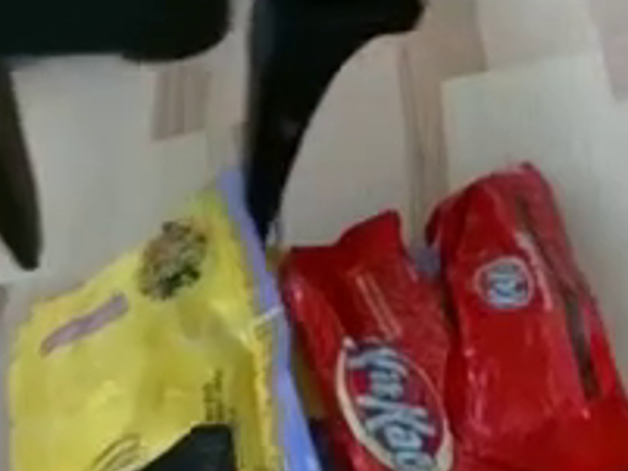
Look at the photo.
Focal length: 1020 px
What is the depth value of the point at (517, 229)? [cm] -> Looks like 21.7 cm.
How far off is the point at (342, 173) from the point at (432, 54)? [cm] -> About 4.7 cm.
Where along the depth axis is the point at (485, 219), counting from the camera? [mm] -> It's 225 mm away.
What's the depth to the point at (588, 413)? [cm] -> About 18.6 cm from the camera.
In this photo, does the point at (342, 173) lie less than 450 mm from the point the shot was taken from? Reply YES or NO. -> YES.
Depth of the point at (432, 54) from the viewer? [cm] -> About 28.7 cm.
